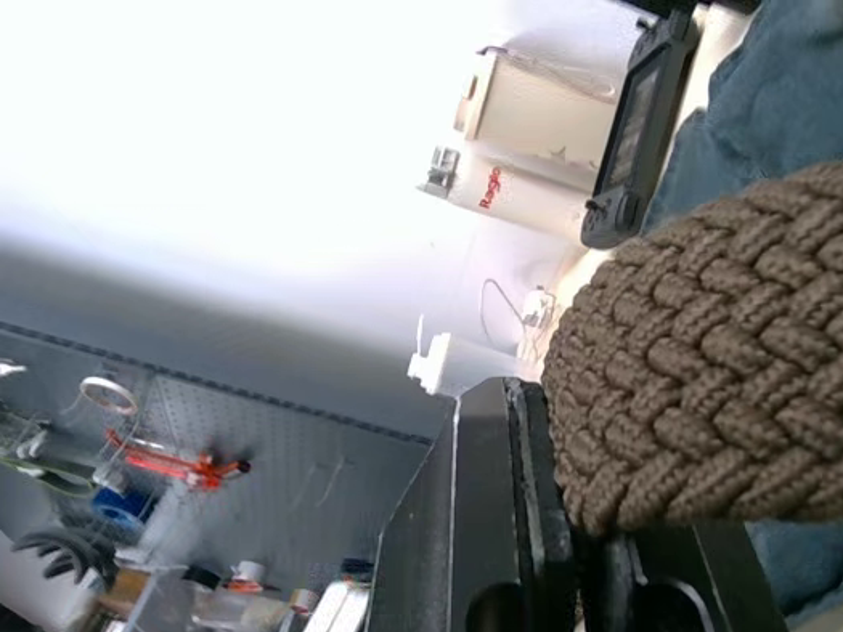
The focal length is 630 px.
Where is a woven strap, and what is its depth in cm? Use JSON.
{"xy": [803, 401], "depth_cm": 5.5}
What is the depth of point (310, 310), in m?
1.041
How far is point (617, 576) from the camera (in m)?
0.061
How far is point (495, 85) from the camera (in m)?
0.644
